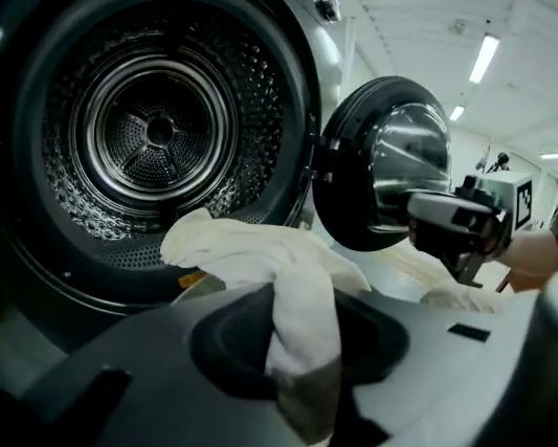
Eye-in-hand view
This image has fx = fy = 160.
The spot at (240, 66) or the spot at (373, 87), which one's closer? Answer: The spot at (373, 87).
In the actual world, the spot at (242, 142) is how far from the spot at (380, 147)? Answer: Around 20.3 inches.
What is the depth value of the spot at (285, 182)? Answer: Around 12.1 inches.
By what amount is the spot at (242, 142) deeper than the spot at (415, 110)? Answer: Around 14.7 inches.
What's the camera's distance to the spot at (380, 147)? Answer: Around 9.2 inches.
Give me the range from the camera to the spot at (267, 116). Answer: Around 17.1 inches.
